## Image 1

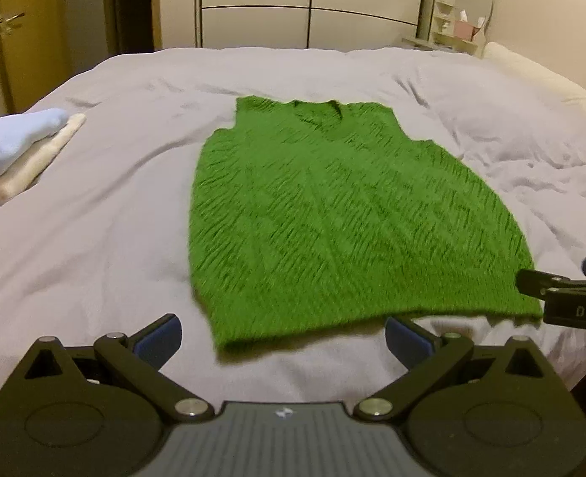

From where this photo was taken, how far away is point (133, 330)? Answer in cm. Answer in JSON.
{"value_cm": 20.9}
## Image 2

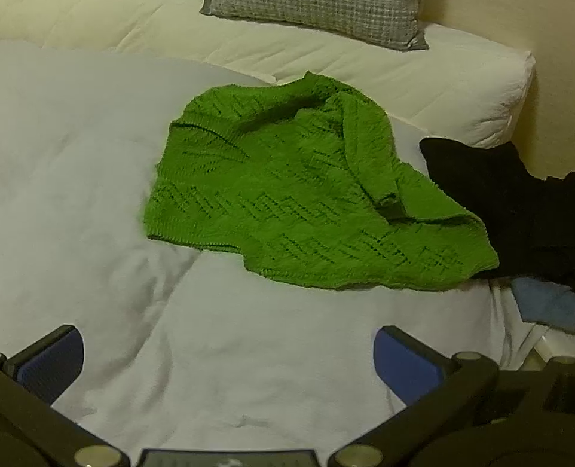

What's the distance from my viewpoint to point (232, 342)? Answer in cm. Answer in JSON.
{"value_cm": 47.2}
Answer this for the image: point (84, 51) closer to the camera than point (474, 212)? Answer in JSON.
{"value": false}
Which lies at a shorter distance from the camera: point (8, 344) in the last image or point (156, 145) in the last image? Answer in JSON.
{"value": "point (8, 344) in the last image"}
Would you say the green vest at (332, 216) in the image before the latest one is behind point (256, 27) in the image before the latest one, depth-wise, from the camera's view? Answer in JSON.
{"value": false}
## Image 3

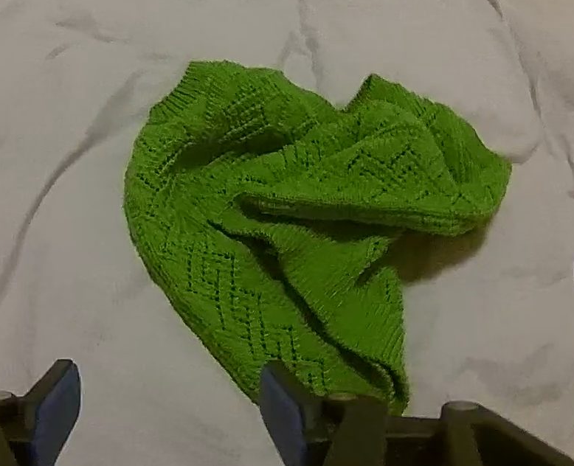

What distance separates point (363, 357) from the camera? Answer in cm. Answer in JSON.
{"value_cm": 34.8}
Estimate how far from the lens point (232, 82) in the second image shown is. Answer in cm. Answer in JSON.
{"value_cm": 75.5}
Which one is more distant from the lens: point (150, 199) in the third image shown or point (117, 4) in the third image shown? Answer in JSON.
{"value": "point (117, 4) in the third image shown"}
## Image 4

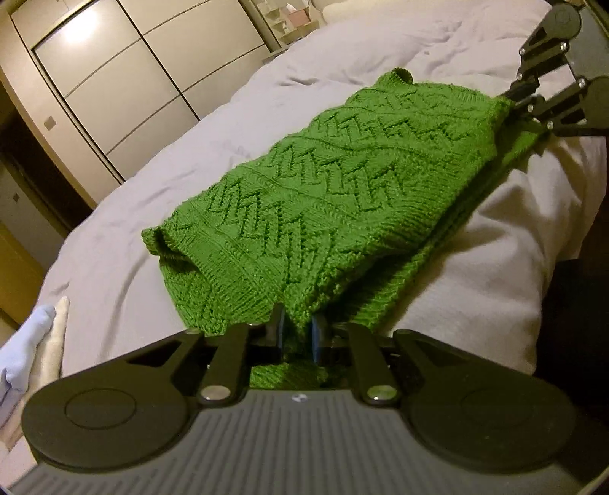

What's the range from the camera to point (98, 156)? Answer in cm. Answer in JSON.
{"value_cm": 155.9}
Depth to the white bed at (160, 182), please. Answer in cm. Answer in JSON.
{"value_cm": 62.8}
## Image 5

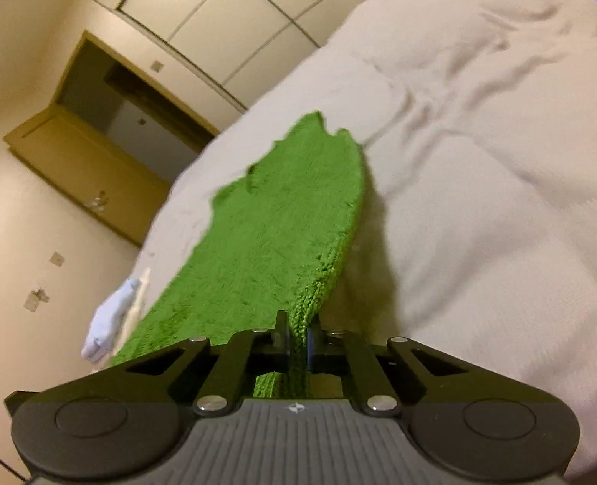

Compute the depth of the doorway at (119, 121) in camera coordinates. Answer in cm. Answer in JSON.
{"value_cm": 273.2}
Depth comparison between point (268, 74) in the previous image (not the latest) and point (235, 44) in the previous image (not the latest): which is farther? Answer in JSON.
{"value": "point (235, 44) in the previous image (not the latest)"}
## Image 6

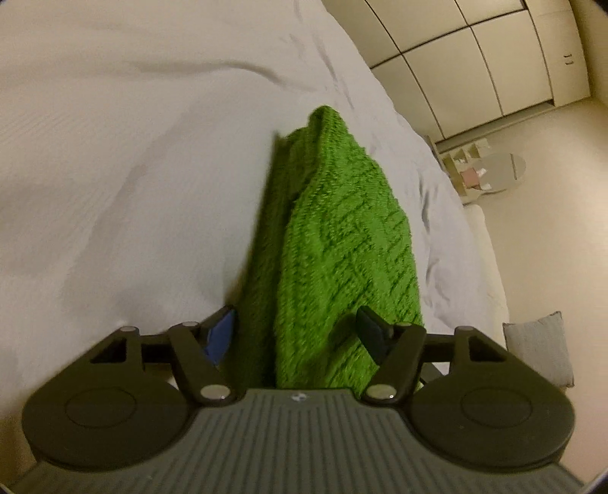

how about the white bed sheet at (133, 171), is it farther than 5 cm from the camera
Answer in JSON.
{"value": true}
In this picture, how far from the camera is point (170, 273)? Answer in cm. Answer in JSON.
{"value_cm": 10.3}
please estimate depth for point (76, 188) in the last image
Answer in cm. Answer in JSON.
{"value_cm": 7.6}
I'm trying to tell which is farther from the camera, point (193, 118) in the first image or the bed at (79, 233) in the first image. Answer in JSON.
{"value": "point (193, 118) in the first image"}
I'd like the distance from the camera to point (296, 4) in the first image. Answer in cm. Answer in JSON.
{"value_cm": 165.1}
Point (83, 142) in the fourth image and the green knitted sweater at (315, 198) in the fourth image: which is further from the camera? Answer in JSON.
{"value": "point (83, 142) in the fourth image"}
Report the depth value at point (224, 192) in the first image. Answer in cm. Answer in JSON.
{"value_cm": 31.4}
